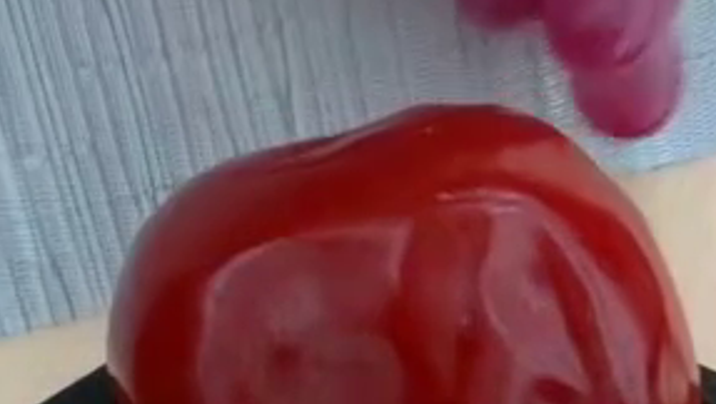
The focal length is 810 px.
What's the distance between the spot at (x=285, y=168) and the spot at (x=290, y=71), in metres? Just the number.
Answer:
0.064
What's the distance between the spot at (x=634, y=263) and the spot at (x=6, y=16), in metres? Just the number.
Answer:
0.109
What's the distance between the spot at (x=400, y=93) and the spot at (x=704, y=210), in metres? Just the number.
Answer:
0.066
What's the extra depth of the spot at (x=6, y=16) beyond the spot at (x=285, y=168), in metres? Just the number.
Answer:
0.052
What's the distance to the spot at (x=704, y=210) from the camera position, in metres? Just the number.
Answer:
0.161
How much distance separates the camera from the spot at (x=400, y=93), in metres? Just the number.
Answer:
0.148
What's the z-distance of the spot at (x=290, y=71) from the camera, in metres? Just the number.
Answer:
0.144
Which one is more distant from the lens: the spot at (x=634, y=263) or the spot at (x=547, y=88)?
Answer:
spot at (x=547, y=88)
